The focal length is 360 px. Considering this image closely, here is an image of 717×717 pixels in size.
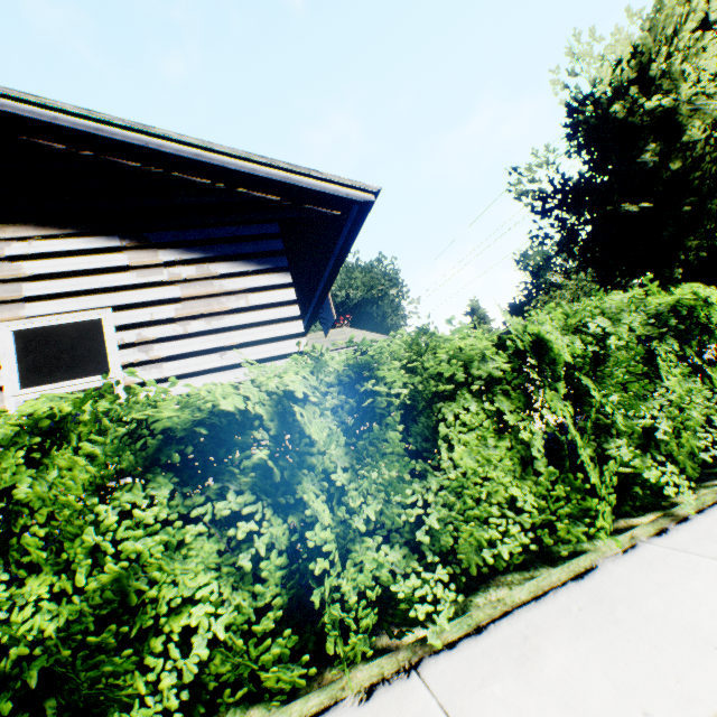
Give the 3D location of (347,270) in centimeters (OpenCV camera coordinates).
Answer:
(-86, -709, 2891)

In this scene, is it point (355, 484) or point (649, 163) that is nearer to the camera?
point (355, 484)

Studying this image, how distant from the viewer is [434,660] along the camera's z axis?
2307mm

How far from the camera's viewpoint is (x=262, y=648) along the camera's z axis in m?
2.15

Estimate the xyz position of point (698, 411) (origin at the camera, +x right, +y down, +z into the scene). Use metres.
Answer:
(3.45, 0.54, 3.64)

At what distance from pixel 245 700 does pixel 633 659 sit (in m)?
2.49

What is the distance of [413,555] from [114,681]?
194 centimetres

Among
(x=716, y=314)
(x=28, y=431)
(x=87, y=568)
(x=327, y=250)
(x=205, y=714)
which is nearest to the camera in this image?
(x=87, y=568)

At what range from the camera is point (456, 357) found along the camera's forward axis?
10.7 ft

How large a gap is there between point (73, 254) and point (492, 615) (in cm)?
539

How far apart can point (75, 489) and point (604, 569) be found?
12.6 ft

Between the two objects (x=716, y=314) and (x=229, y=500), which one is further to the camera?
(x=716, y=314)

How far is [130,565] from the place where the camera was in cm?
225

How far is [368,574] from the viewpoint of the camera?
7.96 feet

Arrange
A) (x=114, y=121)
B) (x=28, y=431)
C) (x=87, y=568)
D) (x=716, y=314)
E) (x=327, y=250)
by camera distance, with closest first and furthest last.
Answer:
1. (x=87, y=568)
2. (x=28, y=431)
3. (x=114, y=121)
4. (x=716, y=314)
5. (x=327, y=250)

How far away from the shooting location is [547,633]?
2.28m

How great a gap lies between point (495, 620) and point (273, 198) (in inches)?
203

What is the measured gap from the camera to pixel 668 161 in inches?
181

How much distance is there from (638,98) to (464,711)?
6.73 metres

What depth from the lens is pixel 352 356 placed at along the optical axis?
2.84 meters

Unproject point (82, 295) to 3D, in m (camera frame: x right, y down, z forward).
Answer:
(-3.09, -0.71, 4.01)

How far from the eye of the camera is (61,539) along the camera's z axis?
2.24 m

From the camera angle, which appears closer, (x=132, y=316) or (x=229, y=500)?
(x=229, y=500)
